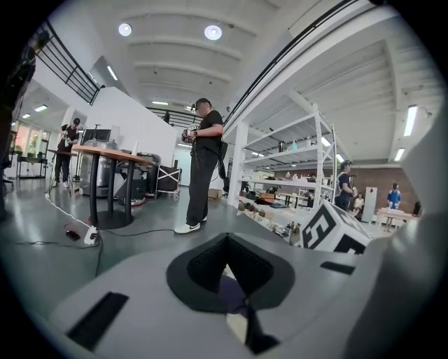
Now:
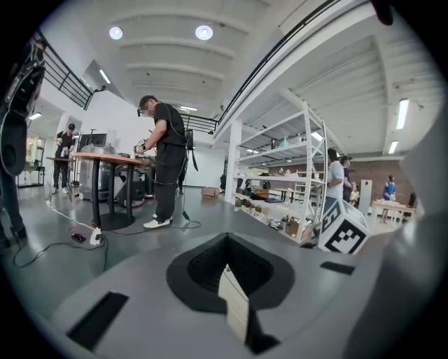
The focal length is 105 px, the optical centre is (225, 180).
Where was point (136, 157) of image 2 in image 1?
[138, 154]
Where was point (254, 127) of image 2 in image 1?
[260, 130]
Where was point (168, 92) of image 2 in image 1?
[174, 91]
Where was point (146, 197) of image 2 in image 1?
[147, 196]
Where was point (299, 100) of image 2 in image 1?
[307, 104]
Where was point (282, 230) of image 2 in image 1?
[287, 237]
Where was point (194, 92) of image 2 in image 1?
[200, 92]
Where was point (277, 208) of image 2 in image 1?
[283, 214]
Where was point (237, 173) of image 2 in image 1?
[242, 176]
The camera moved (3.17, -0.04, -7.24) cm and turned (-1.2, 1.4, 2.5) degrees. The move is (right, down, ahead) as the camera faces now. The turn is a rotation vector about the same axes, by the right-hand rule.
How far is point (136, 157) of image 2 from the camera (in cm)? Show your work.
Match in image 1: (138, 154)
Lens distortion: too large to triangulate
Estimated depth ≈ 206.6 cm
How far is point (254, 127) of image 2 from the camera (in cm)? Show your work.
Match in image 1: (260, 130)
Lens distortion: small
Without the rotation = (260, 130) rotated by (1.2, -1.4, -2.5) degrees = (255, 126)
Disparity in x = 255 − 254 = 1 px, too small to triangulate
Estimated depth ≈ 355.1 cm
